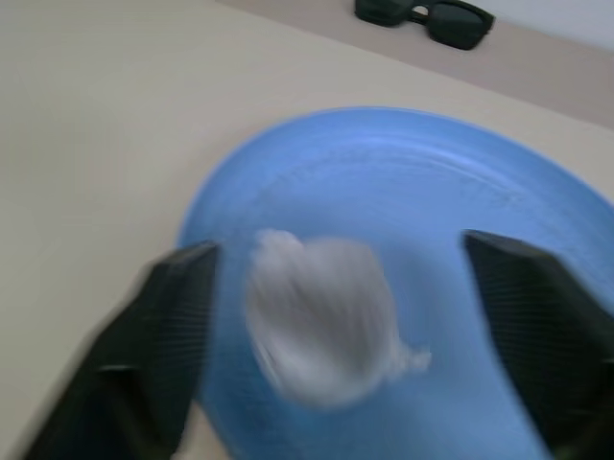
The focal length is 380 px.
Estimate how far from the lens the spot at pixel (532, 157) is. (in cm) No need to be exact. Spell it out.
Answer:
Nineteen centimetres
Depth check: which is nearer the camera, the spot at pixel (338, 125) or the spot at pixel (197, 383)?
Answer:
The spot at pixel (197, 383)
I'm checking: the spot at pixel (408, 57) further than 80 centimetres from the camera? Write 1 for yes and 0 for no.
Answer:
0
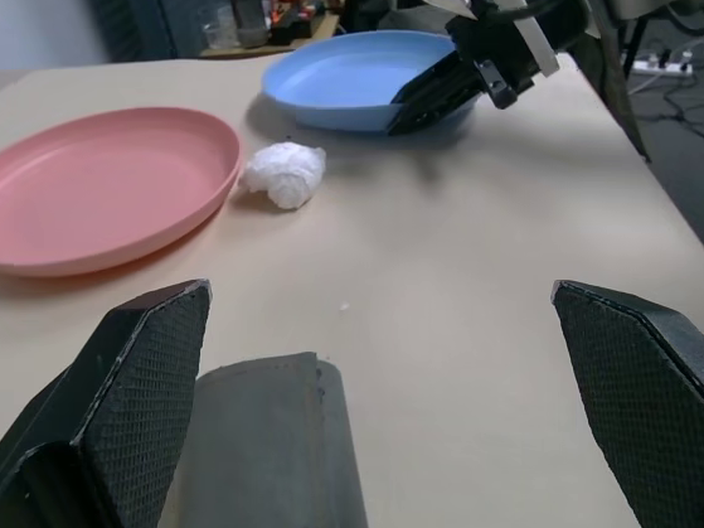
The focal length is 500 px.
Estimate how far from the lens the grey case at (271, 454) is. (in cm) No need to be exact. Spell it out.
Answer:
Sixteen centimetres
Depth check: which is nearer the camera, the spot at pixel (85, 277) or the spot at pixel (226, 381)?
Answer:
The spot at pixel (226, 381)
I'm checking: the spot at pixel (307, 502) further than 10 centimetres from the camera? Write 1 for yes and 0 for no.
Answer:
1
